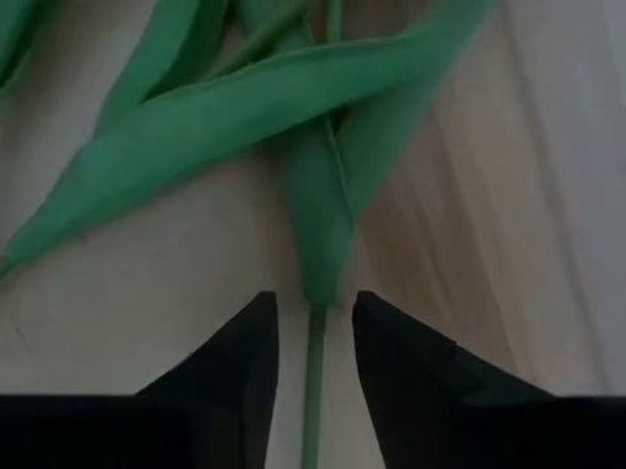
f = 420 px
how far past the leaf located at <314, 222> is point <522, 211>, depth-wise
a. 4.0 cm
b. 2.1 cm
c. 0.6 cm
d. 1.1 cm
b
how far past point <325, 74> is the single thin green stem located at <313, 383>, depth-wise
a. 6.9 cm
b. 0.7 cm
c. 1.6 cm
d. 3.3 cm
d
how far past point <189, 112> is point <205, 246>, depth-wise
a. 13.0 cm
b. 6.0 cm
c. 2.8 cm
c
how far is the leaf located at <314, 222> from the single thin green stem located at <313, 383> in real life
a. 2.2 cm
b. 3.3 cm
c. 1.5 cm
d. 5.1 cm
d
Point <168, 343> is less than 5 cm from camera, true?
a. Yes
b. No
b
